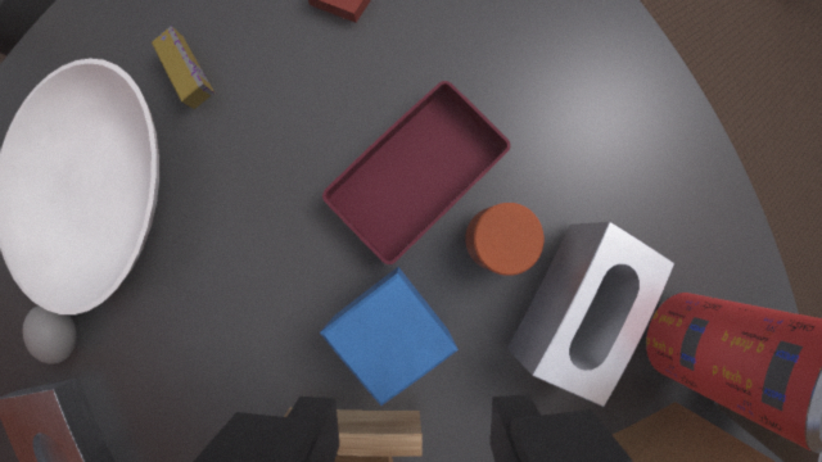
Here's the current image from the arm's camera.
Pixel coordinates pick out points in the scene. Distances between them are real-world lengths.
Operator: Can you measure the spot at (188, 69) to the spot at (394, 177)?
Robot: 5.3 inches.
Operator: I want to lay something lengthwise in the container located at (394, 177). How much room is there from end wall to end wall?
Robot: 3.3 inches.
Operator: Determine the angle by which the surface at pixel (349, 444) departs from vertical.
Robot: 90°.
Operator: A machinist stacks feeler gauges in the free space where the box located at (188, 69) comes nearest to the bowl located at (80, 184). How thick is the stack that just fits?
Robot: 0.8 inches.
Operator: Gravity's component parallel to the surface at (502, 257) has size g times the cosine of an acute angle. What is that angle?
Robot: 90°.
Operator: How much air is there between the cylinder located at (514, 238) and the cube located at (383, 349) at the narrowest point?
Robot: 1.3 inches.
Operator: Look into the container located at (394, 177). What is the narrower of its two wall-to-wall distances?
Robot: 1.8 inches.
